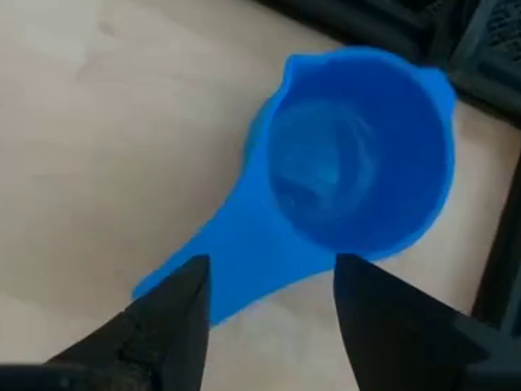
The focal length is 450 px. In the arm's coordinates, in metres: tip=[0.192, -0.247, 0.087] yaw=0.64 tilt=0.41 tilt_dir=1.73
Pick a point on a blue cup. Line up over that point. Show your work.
Blue cup: at (357, 170)
Spot straight below the gripper: (236, 251)
Offset right in the picture ≈ 0.062 m
Offset up in the picture ≈ 0.030 m
Picture right, in the arm's axes = (cos(yaw), sin(yaw)) = (cos(0.64), sin(0.64)) = (0.802, 0.597)
Picture up, in the arm's axes = (-sin(yaw), cos(yaw)) = (-0.597, 0.802)
Move = offset right × picture right + offset up × picture up = 0.062 × (0.802, 0.597) + 0.030 × (-0.597, 0.802) = (0.032, 0.061) m
Goal = tip + move = (0.192, -0.247) + (0.032, 0.061) = (0.224, -0.186) m
Length of the move = √(0.032² + 0.061²) = 0.069 m
Lined up before moving (within 0.02 m)? 0.069 ≥ 0.02, so no
